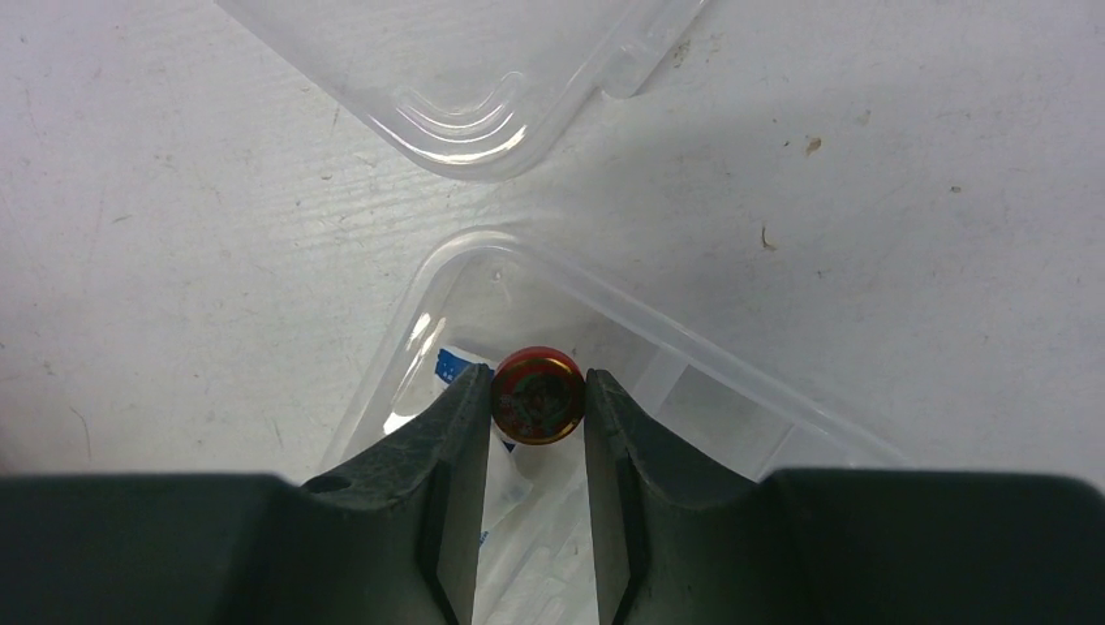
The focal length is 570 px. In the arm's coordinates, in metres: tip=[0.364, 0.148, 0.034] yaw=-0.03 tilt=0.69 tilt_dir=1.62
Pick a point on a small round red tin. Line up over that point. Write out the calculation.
Small round red tin: at (537, 397)
Going straight down, the gripper lands at: (536, 380)
Gap right in the image ≈ 0.001 m
Gap up in the image ≈ -0.002 m
Image right, in the arm's axes = (cos(yaw), sin(yaw)) = (cos(-0.03), sin(-0.03)) = (1.000, -0.030)
Image up, in the arm's axes = (-sin(yaw), cos(yaw)) = (0.030, 1.000)
Move = gap right × image right + gap up × image up = 0.001 × (1.000, -0.030) + (-0.002) × (0.030, 1.000) = (0.001, -0.002) m
Goal = tip + move = (0.364, 0.148) + (0.001, -0.002) = (0.365, 0.146) m
Distance to move = √(0.001² + (-0.002)²) = 0.002 m
Lined up before moving (within 0.02 m)? 0.002 < 0.02, so yes
